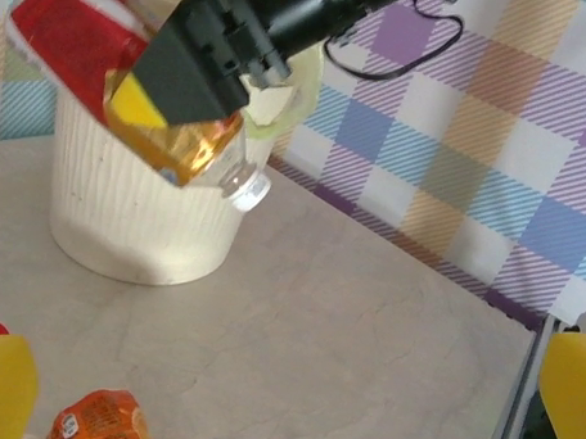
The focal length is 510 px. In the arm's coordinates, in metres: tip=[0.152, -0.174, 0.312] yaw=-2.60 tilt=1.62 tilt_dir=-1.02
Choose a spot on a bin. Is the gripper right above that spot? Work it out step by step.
Bin: at (138, 208)
Where the gripper would land: below the picture
Offset right in the picture ≈ -0.085 m
Offset up in the picture ≈ 0.364 m
Picture right, in the arm's axes = (cos(yaw), sin(yaw)) = (cos(-2.60), sin(-2.60)) = (-0.857, -0.516)
Picture up, in the arm's axes = (-sin(yaw), cos(yaw)) = (0.516, -0.857)
Move = offset right × picture right + offset up × picture up = -0.085 × (-0.857, -0.516) + 0.364 × (0.516, -0.857) = (0.261, -0.268) m
Goal = tip + move = (0.152, -0.174) + (0.261, -0.268) = (0.413, -0.442) m
Distance to move = √(0.261² + (-0.268)²) = 0.374 m
Lined up (within 0.02 m)? 0.374 ≥ 0.02, so no
